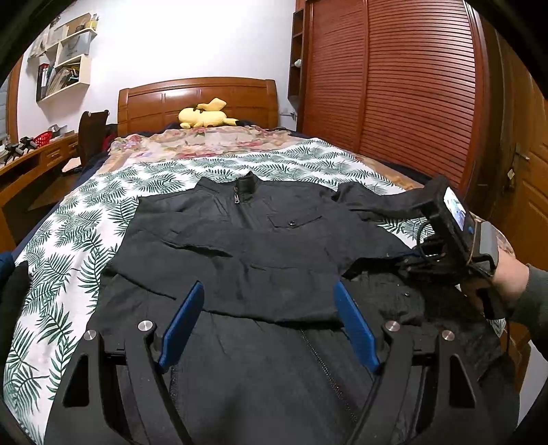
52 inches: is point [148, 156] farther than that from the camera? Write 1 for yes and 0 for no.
0
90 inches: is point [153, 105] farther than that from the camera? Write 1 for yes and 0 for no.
0
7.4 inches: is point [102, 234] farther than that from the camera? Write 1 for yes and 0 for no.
1
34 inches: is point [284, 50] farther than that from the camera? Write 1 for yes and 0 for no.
1
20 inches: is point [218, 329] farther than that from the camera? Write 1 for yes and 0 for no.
0
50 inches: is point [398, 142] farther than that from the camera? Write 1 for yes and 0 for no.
0
